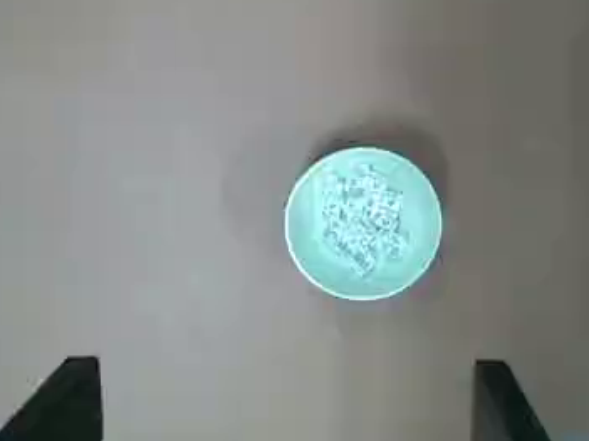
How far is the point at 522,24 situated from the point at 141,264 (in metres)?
0.42

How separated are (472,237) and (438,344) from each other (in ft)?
0.36

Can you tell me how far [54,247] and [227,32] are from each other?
0.26 metres

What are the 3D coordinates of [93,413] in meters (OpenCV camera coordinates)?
(-0.043, 0.041, 0.146)

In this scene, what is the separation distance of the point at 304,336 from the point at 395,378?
0.319ft

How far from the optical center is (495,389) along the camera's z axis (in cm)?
12.6

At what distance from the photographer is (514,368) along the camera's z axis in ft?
2.08

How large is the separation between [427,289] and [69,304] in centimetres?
34.2

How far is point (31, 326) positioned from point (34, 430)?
1.888 ft

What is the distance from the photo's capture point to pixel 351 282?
1.944 feet

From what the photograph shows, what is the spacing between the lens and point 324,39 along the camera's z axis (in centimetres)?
57.6

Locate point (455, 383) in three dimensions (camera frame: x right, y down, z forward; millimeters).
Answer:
(157, 157, 640)

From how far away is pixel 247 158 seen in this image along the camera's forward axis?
1.980 feet

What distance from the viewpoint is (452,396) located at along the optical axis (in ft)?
2.11

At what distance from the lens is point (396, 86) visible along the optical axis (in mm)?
583

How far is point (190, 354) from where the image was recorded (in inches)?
25.51

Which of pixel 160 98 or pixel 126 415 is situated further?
pixel 126 415

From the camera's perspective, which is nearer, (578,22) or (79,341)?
(578,22)

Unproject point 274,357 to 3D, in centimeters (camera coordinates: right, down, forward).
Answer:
(-1.9, 13.2, 64.5)

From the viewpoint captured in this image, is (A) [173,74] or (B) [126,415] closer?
(A) [173,74]

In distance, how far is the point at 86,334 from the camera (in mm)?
648
